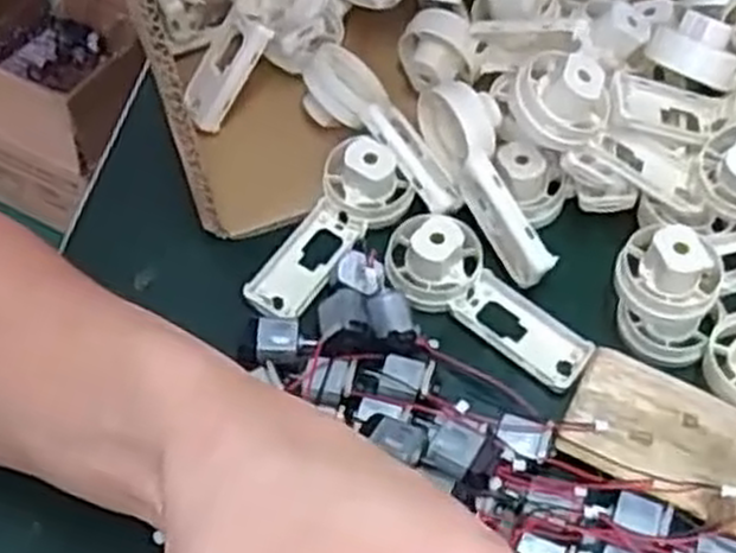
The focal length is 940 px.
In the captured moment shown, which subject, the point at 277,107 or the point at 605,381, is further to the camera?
the point at 277,107

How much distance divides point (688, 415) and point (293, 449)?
189 mm

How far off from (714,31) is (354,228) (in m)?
0.172

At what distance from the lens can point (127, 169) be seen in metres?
0.443

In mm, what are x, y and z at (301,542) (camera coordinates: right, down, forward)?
(-14, 57, 203)

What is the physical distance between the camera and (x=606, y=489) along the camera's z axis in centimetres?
32.8

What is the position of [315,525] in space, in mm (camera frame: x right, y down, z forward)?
(-11, 54, 206)

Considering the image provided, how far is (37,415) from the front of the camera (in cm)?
27.3

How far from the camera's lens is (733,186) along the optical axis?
371 millimetres

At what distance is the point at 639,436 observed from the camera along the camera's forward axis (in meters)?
0.344

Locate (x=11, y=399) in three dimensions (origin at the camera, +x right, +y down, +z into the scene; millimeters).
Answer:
(-105, 36, 280)

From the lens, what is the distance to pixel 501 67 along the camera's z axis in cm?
41.9

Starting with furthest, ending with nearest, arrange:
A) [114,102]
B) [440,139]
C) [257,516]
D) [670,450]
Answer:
[114,102] → [440,139] → [670,450] → [257,516]

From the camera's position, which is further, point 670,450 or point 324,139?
point 324,139

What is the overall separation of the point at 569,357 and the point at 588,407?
0.102 feet

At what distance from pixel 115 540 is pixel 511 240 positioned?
189mm

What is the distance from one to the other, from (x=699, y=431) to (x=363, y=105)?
0.189 meters

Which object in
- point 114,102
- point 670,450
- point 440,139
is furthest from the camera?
point 114,102

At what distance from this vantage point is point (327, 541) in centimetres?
20.4

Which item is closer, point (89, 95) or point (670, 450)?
point (670, 450)

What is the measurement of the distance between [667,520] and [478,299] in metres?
0.114

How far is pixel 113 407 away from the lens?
0.818 ft

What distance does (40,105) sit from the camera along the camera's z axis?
1.041m
